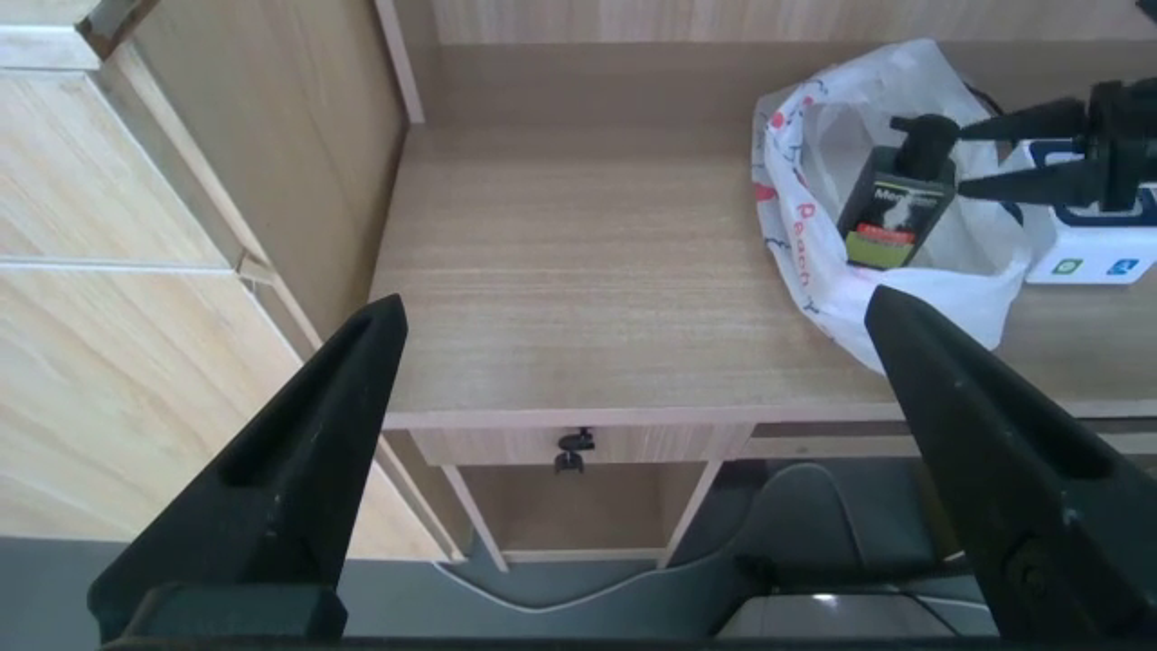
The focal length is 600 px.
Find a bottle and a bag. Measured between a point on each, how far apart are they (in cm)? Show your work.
Bottle: at (901, 198), depth: about 43.0 cm
Bag: at (821, 127), depth: about 57.4 cm
Difference in the image plane: about 10.2 cm
Depth difference = 57.4 - 43.0 = 14.4 cm
Straight-line distance = sqrt(difference in the image plane^2 + depth difference^2) = sqrt(10.2^2 + 14.4^2) = 17.6 cm
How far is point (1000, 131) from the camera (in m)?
0.437
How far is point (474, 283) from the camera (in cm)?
48.2
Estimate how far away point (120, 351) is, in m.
0.440
